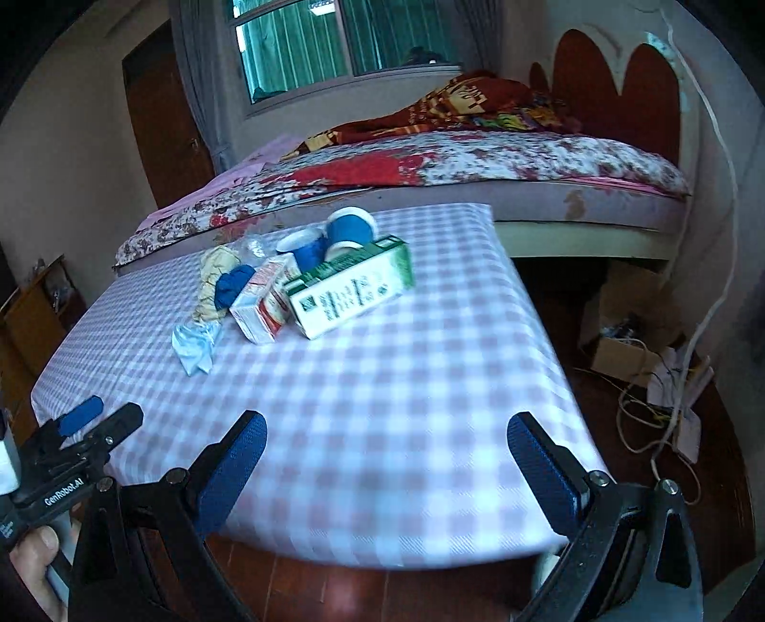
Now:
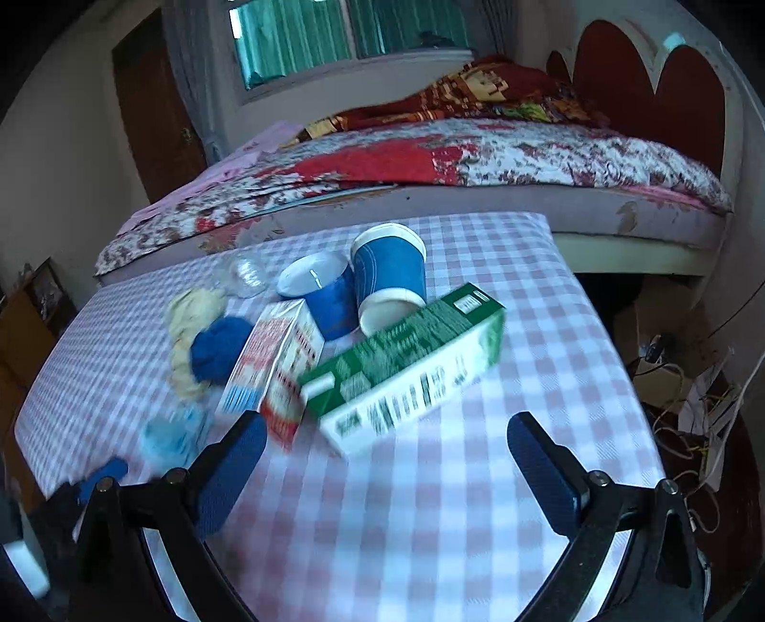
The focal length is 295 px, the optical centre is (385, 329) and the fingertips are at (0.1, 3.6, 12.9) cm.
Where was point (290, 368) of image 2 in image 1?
[280, 290]
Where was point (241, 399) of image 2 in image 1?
[247, 301]
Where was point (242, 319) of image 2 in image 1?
[251, 267]
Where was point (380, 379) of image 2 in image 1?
[326, 277]
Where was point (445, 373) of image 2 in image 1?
[369, 282]
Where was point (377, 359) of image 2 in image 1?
[327, 270]
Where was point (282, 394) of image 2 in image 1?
[274, 302]
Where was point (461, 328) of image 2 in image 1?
[376, 253]
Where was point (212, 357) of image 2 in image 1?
[230, 287]
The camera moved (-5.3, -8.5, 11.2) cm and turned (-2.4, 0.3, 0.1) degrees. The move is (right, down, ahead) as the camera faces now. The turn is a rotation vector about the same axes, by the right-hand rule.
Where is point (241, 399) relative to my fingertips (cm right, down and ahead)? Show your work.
In image 1: (247, 301)
Lens distortion: too large to triangulate
Estimated depth ≈ 16.2 cm
Right of the camera ≈ -8.9 cm
Down from the camera ≈ 4.3 cm
From the fingertips = (right, down, depth) − fingertips = (-8.9, 4.3, 16.2) − (0.1, 3.6, 12.9) = (-9.0, 0.7, 3.3) cm
Between the fingers? no
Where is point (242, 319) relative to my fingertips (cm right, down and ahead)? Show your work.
In image 1: (251, 267)
Lens distortion: too large to triangulate
Estimated depth ≈ 22.0 cm
Right of the camera ≈ -11.7 cm
Down from the camera ≈ -0.9 cm
From the fingertips = (right, down, depth) − fingertips = (-11.7, -0.9, 22.0) − (0.1, 3.6, 12.9) = (-11.8, -4.5, 9.1) cm
Between the fingers? no
